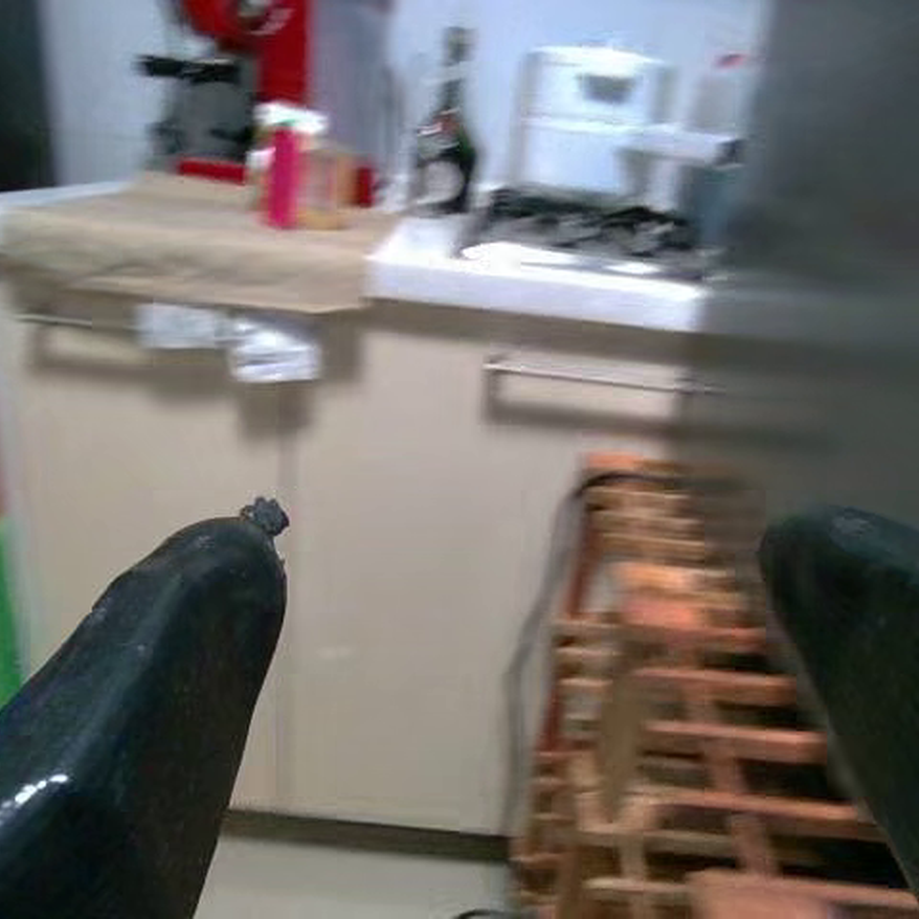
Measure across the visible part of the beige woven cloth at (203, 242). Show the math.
Actual size ≈ 31.3 cm
Endpoints: (5, 218), (362, 262)
Size in the image = √((362 − 5)² + (262 − 218)²) = 360 px
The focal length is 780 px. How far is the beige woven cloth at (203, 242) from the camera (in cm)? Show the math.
Distance from the camera = focal length × actual size ÷ size in the image = 780 × 31.3 ÷ 360 = 67.8 cm
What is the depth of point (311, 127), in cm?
83.9
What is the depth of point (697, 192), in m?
1.011
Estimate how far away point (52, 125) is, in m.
1.066
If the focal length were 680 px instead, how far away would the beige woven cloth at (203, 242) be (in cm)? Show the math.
Distance from the camera = focal length × actual size ÷ size in the image = 680 × 31.3 ÷ 360 = 59.1 cm
